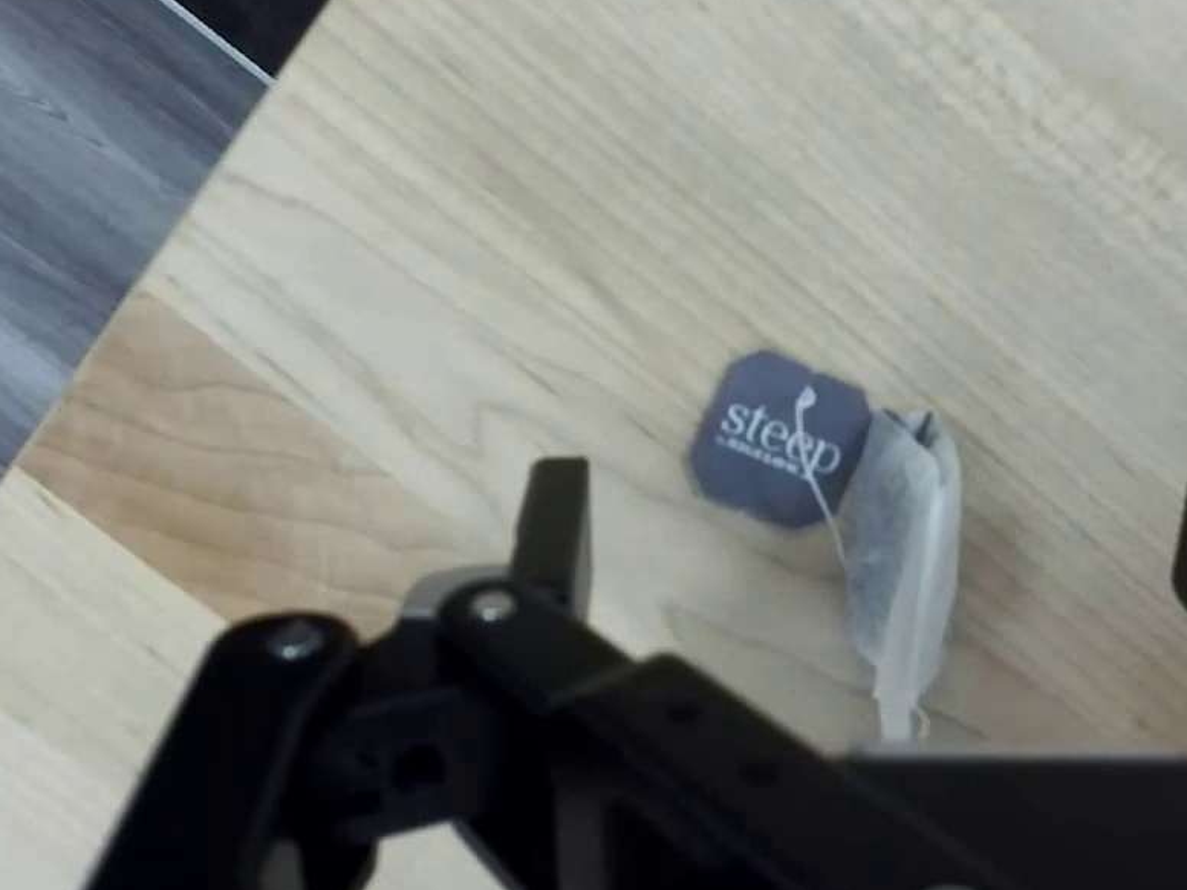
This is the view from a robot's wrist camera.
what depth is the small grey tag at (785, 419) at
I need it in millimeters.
Somewhere near 194 mm.

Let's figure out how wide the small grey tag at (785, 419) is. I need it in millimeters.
About 27 mm.

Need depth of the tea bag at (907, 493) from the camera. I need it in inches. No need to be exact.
Approximately 7 in.

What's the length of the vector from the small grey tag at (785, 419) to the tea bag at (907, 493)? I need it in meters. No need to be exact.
Close to 0.03 m.

